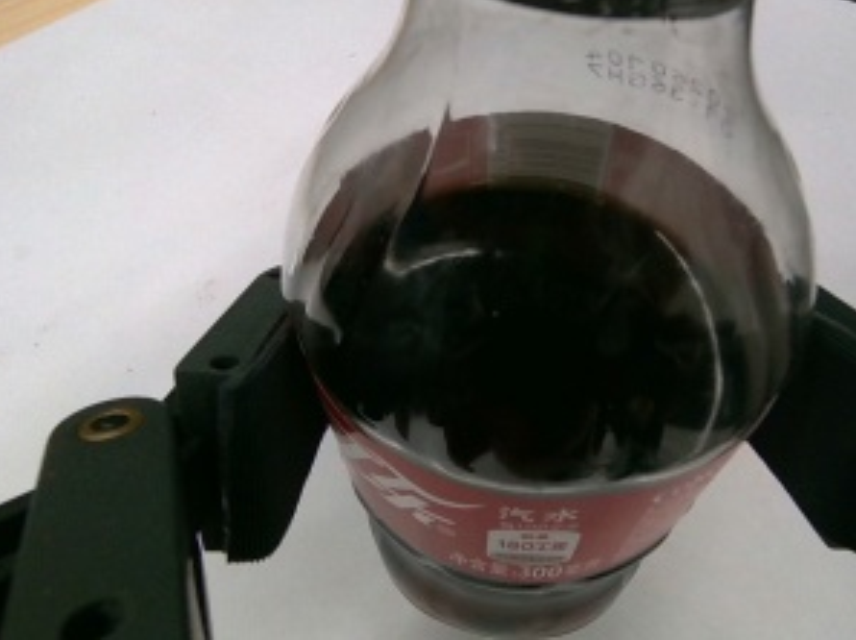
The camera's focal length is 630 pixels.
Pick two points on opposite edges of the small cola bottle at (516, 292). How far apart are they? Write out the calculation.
Physical size ≈ 6.8 cm
Opposite edges: (286, 292), (811, 292)
Size in pixels = 811 - 286 = 525 px
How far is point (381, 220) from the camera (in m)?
0.07
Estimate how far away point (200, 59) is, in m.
0.33
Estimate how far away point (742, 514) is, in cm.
19.4
